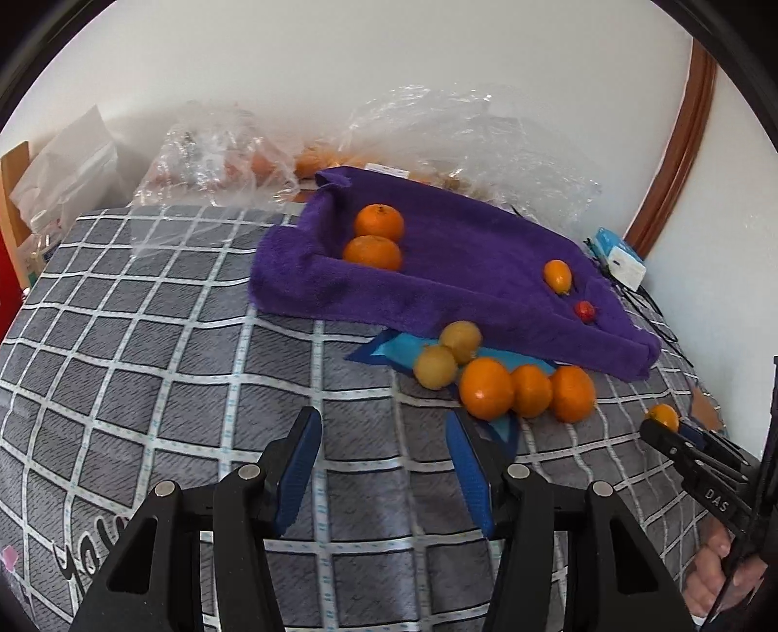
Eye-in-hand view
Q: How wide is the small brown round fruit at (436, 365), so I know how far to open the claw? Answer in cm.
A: Maybe 2.3 centimeters.
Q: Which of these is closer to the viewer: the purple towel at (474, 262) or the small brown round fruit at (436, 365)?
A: The small brown round fruit is closer.
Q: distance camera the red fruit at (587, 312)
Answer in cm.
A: About 25.5 centimeters.
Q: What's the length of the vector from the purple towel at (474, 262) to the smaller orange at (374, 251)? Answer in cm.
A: approx 12.7 centimeters
